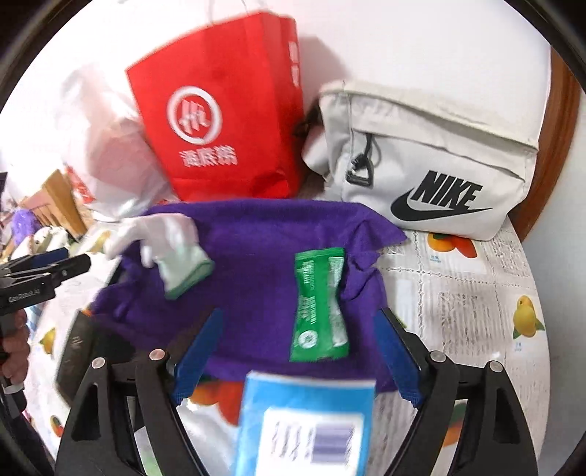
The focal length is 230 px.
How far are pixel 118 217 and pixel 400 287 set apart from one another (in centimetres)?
48.7

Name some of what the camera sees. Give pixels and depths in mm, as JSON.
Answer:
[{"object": "blue box", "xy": [304, 428], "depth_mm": 110}]

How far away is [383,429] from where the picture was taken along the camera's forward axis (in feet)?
0.466

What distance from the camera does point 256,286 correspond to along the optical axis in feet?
0.811

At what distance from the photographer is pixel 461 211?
0.228m

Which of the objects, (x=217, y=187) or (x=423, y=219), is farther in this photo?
(x=217, y=187)

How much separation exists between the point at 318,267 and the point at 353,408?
0.496 feet

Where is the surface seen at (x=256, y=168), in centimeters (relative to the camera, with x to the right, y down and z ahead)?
(-5.5, -10.8, 28.5)

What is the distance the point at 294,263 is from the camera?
0.262 metres

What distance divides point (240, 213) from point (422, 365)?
0.282m

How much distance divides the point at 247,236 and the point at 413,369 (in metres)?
0.261

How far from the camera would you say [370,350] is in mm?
173

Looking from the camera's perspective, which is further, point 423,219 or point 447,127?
point 423,219

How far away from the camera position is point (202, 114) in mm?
230

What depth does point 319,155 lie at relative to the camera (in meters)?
0.279

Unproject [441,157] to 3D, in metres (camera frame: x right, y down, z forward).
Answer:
(0.162, -0.103, 0.201)

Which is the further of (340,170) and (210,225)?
(210,225)

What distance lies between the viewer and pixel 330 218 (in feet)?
0.920
